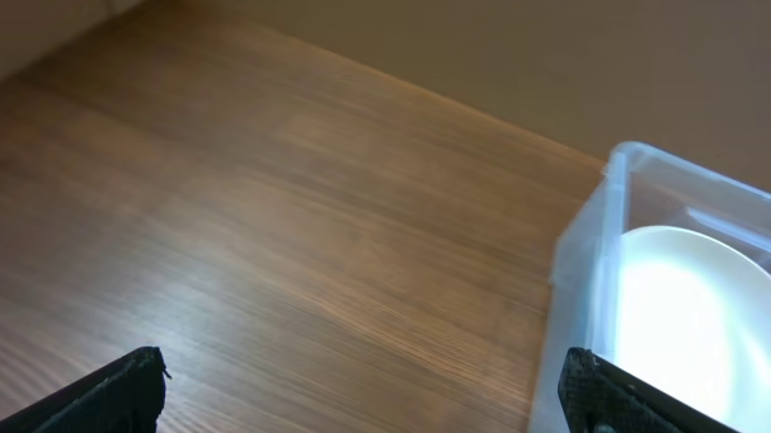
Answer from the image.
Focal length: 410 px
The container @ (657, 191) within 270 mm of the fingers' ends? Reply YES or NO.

NO

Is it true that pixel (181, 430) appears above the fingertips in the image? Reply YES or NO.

NO

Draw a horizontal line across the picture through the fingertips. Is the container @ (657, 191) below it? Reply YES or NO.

NO

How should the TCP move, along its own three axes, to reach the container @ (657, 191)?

283 mm right, 75 mm down, 299 mm forward

